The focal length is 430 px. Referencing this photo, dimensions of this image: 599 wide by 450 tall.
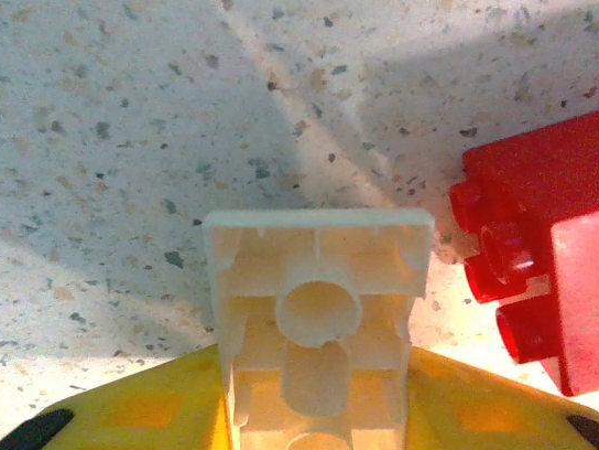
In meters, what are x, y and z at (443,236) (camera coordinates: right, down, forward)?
(0.029, 0.002, 0.087)

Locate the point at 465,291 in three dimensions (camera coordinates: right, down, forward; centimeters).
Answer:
(3.6, 1.5, 9.3)

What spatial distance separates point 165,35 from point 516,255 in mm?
65

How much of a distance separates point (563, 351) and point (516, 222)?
0.020 m

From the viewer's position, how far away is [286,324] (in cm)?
7.1

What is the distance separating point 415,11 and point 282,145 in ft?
0.105

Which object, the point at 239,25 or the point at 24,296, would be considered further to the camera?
the point at 24,296

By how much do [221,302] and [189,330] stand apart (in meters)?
0.030

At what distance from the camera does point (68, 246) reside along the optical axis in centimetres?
8.9

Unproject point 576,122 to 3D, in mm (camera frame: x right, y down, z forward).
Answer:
(49, -18, 74)

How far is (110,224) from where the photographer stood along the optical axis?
0.087 m

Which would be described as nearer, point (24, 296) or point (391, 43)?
point (391, 43)

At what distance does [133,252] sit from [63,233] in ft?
0.047

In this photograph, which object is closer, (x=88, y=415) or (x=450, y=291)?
(x=88, y=415)

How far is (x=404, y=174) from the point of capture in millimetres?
82

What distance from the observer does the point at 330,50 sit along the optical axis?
7.2cm

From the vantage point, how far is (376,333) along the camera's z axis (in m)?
0.076

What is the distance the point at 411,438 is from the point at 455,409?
0.033 ft

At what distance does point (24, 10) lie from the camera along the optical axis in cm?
7.0

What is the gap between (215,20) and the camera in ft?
0.231

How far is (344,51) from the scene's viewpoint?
0.072m
